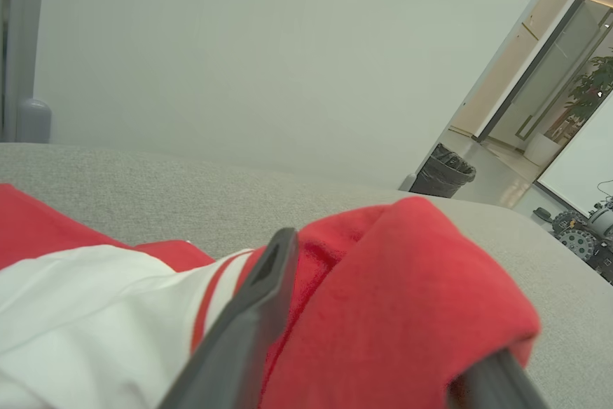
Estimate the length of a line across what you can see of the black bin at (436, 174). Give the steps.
Real span ~ 14.5 cm
Edge pixels: (423, 166), (458, 189)
Span in pixels = sqrt((458 - 423)**2 + (189 - 166)**2) = 42 px
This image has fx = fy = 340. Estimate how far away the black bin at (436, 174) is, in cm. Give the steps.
Depth = focal length * real span / span in pixels = 340 * 14.5 / 42 = 117.4 cm
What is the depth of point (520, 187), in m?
3.204
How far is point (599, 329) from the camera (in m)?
0.490
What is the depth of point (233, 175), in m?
0.363
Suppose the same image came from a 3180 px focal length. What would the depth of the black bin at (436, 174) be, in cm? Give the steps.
Depth = focal length * real span / span in pixels = 3180 * 14.5 / 42 = 1097.9 cm
